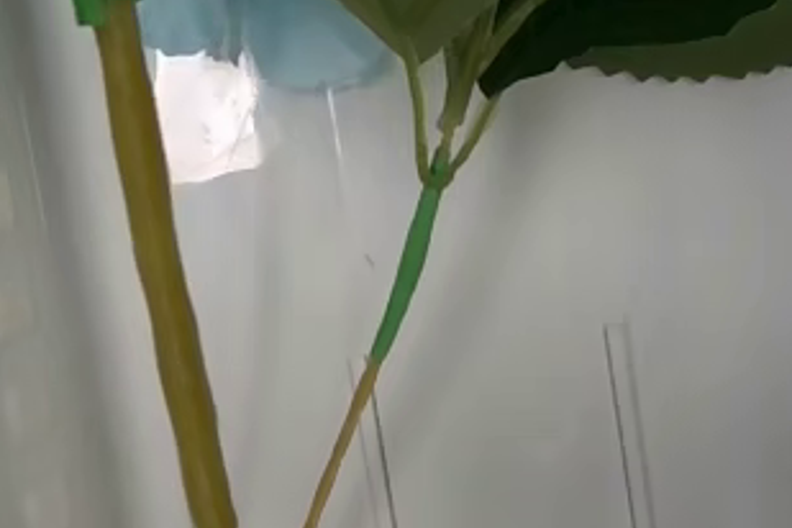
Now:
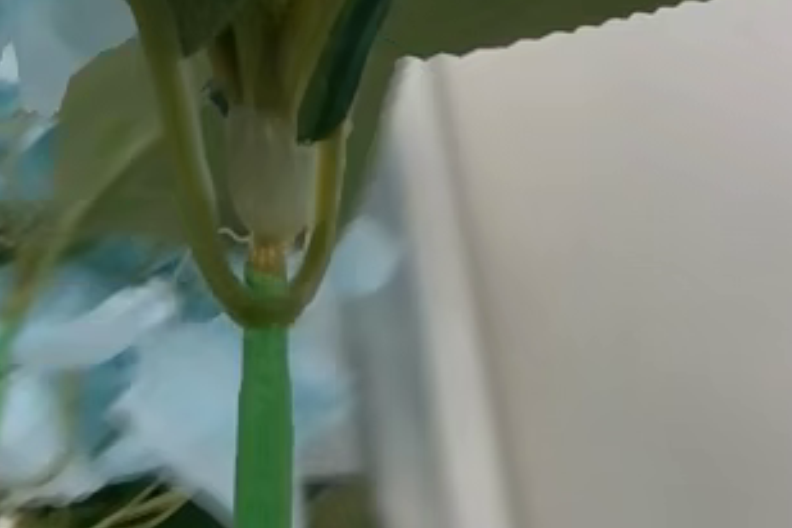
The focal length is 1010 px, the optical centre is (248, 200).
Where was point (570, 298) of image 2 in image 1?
out of view
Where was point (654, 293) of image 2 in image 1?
out of view
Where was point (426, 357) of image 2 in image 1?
out of view
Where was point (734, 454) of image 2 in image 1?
out of view
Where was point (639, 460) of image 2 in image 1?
out of view
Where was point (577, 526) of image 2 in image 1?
out of view
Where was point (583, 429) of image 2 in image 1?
out of view
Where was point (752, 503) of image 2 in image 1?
out of view
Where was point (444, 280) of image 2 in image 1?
out of view
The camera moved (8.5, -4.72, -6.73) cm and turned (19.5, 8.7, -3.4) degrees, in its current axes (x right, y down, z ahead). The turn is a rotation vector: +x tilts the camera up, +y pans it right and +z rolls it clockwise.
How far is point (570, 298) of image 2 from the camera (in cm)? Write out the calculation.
Match in image 1: out of view, so can't triangulate
Depth ≈ 31.9 cm
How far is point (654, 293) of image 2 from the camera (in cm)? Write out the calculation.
Match in image 1: out of view, so can't triangulate
Depth ≈ 31.8 cm
